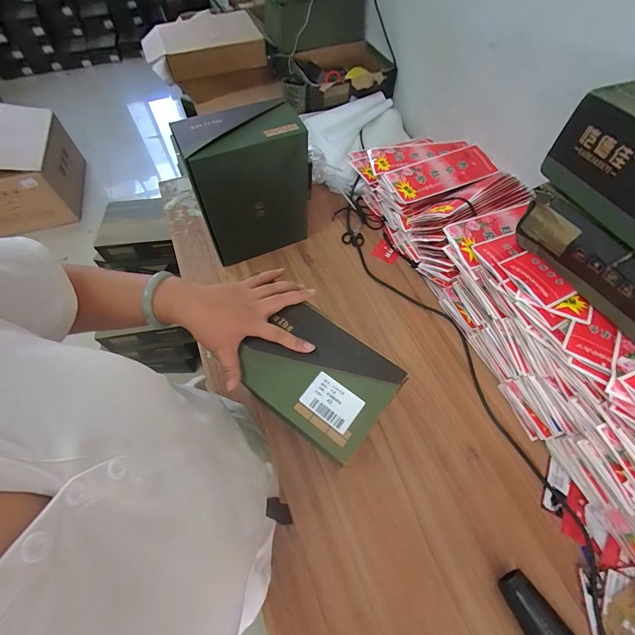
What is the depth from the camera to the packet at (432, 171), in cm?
88.7
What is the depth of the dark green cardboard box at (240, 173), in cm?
79.4
